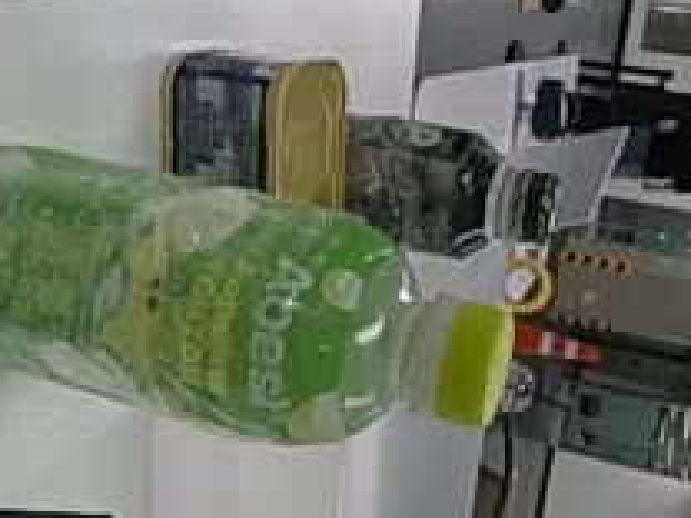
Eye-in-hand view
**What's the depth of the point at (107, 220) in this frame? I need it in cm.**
19.0 centimetres

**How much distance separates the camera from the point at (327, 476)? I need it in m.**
0.275 metres

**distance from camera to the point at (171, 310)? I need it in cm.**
17.5 centimetres

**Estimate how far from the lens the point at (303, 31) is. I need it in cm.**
36.3 centimetres

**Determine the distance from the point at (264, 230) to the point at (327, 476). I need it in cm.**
13.1 centimetres

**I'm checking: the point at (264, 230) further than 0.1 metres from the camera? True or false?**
true

